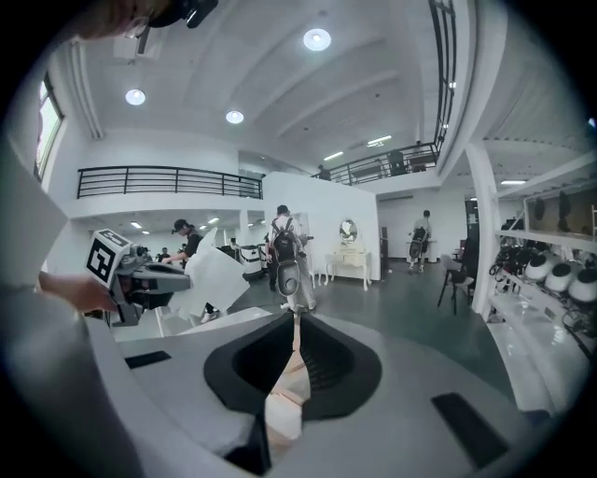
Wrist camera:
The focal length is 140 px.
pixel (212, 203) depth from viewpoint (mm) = 3918
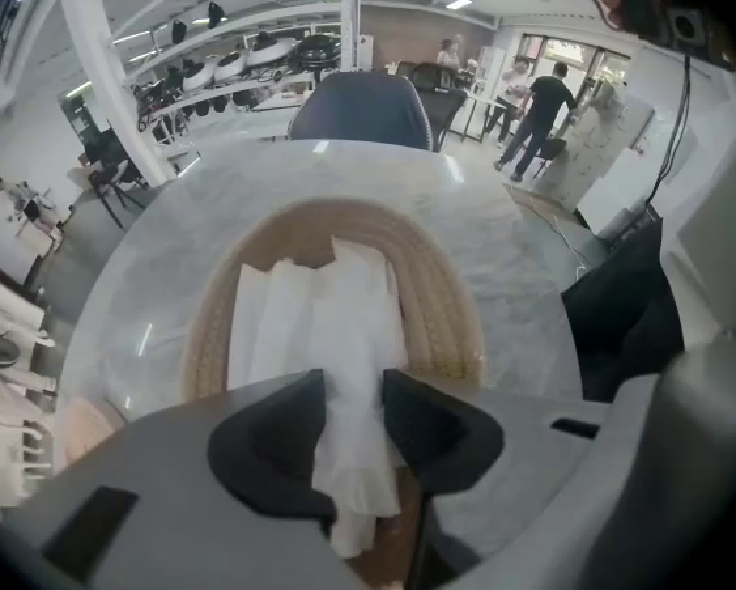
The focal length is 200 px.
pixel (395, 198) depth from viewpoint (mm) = 247
